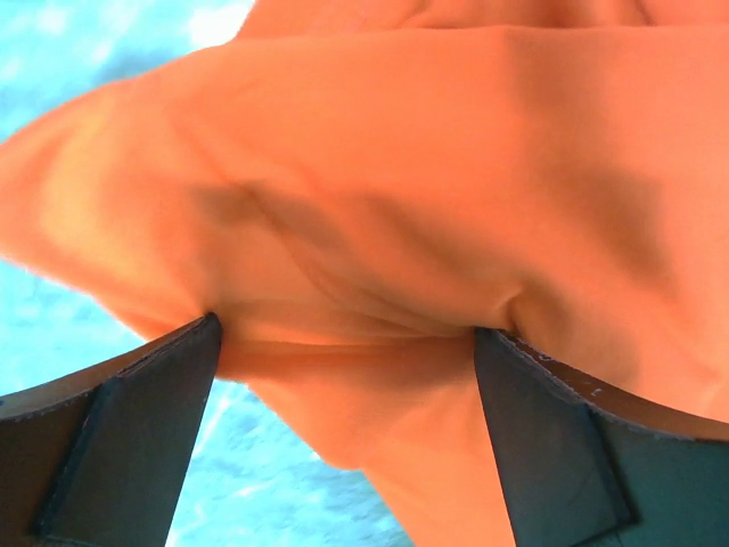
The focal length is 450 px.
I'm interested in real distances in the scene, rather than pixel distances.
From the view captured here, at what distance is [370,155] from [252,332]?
7.1cm

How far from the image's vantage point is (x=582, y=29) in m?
0.10

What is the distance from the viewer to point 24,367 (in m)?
0.18

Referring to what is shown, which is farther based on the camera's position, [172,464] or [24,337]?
[24,337]

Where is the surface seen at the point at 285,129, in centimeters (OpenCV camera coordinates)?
(-2.1, -3.9, 11.9)

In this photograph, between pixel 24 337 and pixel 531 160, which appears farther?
pixel 24 337

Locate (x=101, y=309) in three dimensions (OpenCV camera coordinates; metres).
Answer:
(-0.095, 0.012, 0.161)

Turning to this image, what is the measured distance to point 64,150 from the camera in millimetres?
128

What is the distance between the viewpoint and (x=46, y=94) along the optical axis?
0.419ft

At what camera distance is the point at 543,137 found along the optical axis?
115 millimetres

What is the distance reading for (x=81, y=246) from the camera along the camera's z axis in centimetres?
13.3

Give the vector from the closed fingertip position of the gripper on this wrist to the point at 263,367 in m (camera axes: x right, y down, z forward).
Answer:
(-0.028, 0.013, 0.003)

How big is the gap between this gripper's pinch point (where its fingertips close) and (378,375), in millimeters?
19

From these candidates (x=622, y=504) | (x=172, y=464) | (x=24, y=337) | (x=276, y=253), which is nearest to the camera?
(x=622, y=504)

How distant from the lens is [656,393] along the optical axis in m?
0.14

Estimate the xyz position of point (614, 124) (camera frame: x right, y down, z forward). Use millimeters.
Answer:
(63, -38, 111)

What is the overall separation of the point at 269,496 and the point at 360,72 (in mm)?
181

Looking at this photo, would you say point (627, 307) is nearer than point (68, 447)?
No

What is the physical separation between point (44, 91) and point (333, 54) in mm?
86

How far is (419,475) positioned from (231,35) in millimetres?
166

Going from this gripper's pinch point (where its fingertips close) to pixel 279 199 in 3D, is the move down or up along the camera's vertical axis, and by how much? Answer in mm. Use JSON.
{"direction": "up", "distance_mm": 39}

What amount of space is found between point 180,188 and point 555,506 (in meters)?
0.12

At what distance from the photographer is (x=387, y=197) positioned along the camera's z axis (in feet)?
0.40

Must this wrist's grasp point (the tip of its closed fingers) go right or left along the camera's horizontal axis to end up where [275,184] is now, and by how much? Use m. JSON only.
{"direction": "left", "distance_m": 0.019}

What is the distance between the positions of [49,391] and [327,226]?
0.07m

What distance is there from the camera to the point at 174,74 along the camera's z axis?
0.12 m

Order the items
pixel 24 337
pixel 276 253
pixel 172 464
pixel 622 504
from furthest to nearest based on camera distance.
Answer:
pixel 24 337 > pixel 276 253 > pixel 172 464 > pixel 622 504
